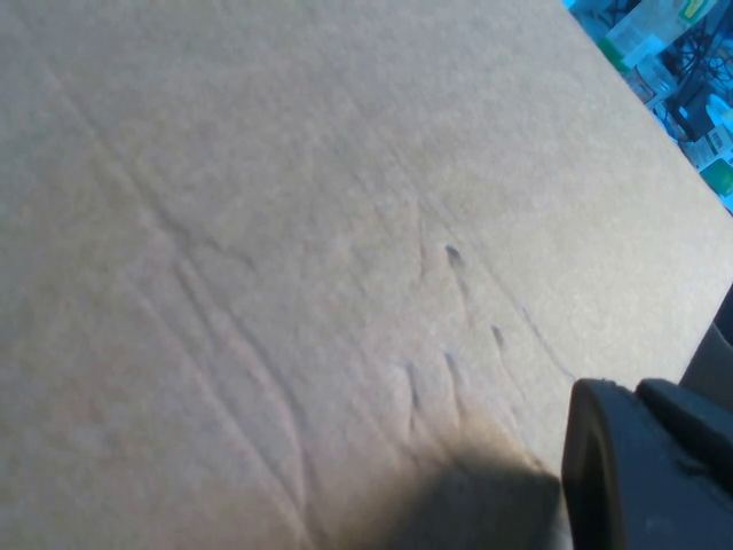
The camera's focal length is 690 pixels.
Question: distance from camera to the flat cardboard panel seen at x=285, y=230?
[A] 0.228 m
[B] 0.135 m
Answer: B

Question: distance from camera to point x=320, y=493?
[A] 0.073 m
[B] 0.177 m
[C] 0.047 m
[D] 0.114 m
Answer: D

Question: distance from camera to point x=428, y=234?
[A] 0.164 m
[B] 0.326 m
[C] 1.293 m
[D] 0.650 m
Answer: A

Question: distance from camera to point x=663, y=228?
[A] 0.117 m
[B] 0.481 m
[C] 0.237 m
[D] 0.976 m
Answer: C

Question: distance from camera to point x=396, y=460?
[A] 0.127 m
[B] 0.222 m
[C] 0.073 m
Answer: A

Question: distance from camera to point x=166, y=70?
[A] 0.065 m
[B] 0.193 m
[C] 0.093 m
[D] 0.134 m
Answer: D

